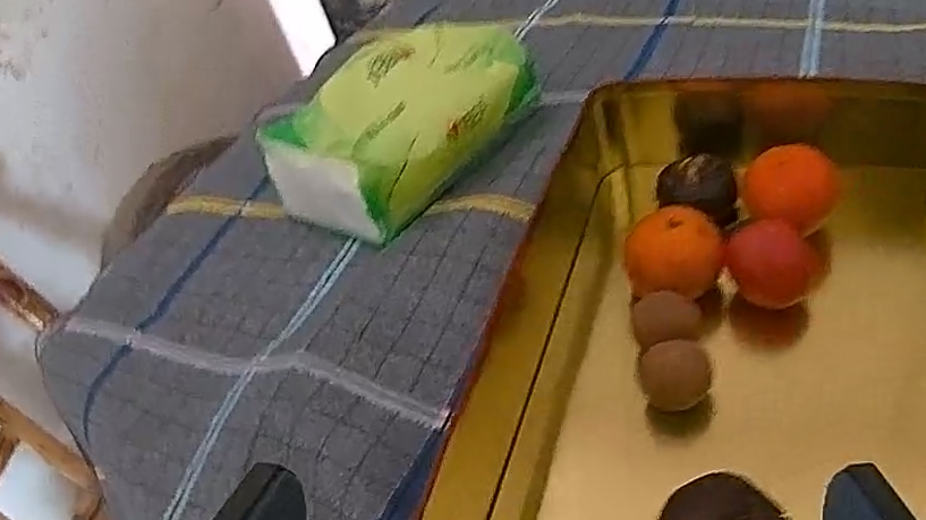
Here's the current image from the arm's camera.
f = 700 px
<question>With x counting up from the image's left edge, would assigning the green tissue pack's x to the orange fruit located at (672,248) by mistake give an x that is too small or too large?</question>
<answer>too small</answer>
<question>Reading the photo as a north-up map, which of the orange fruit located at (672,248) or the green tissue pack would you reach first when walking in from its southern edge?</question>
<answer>the orange fruit</answer>
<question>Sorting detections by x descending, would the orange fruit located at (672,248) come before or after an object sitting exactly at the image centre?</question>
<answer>before</answer>
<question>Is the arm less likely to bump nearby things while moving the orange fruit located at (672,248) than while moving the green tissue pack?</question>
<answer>yes</answer>
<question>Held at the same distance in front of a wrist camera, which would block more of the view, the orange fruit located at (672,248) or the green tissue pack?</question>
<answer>the green tissue pack</answer>
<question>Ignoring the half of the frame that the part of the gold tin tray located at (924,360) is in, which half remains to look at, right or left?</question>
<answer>left</answer>
